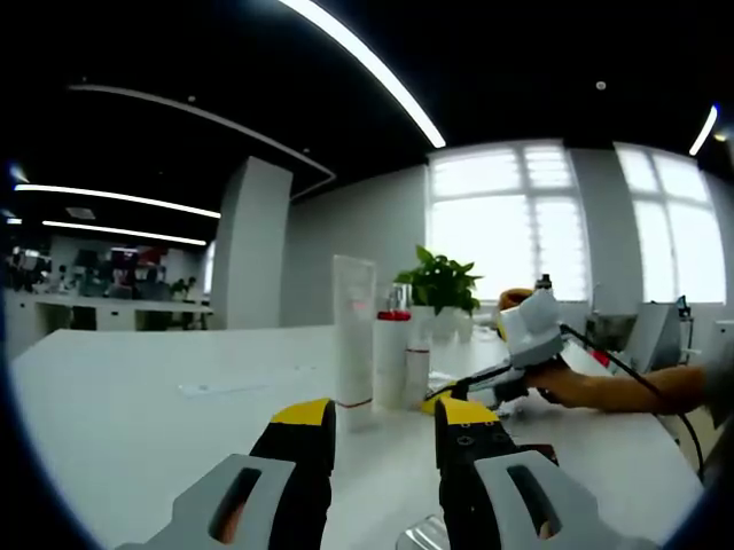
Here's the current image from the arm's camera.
(1) Compared to the surface at (569, 410), how much farther from the lens is the surface at (288, 243)?
A: 633 centimetres
B: 348 centimetres
Solution: B
(2) Estimate the distance that separates the surface at (382, 191) and the surface at (571, 206).
A: 129 centimetres
B: 45 centimetres
C: 76 centimetres
D: 218 centimetres
Solution: D
(3) Camera distance of the surface at (366, 190)?
A: 296 centimetres
B: 166 centimetres
C: 939 centimetres
D: 527 centimetres
Solution: A
(4) At what distance from the camera does the surface at (571, 206) appear?
A: 173 centimetres
B: 114 centimetres
Solution: A
(5) From this vantage point, how far off is the surface at (382, 191)?
A: 282 centimetres
B: 199 centimetres
C: 399 centimetres
Solution: A
(6) How far is the surface at (326, 190) from where the picture was taken?
A: 337 centimetres
B: 505 centimetres
Solution: A
